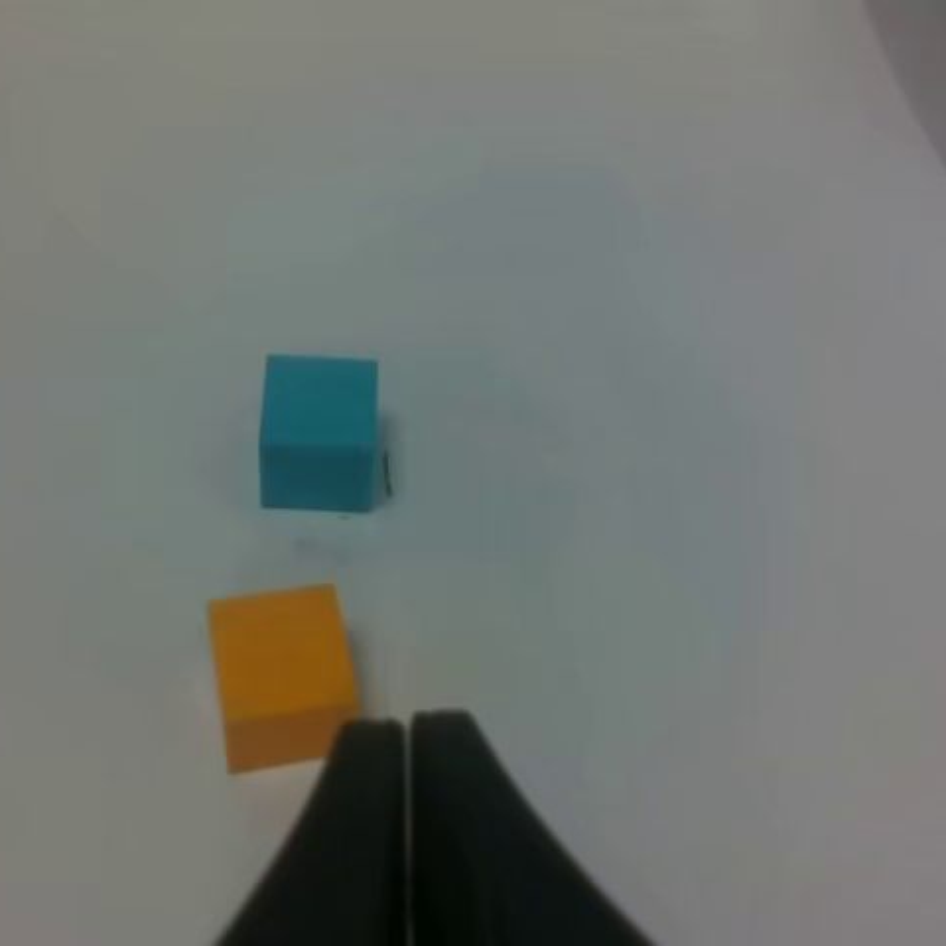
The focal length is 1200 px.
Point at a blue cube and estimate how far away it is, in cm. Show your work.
Position in the image: (320, 412)
Edge pixels: (316, 510), (323, 356)
Span in the image = √((323 - 316)² + (510 - 356)²) = 154 px
Physical span ≈ 5.6 cm
Depth = focal length × physical span / span in the image = 1200 × 5.6 / 154 = 43.6 cm
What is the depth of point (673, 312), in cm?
51.5
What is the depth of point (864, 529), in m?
0.45
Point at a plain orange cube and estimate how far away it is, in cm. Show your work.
Position in the image: (280, 641)
Edge pixels: (273, 594), (297, 760)
Span in the image = √((297 - 273)² + (760 - 594)²) = 168 px
Physical span ≈ 5.3 cm
Depth = focal length × physical span / span in the image = 1200 × 5.3 / 168 = 37.9 cm
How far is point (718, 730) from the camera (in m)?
0.40
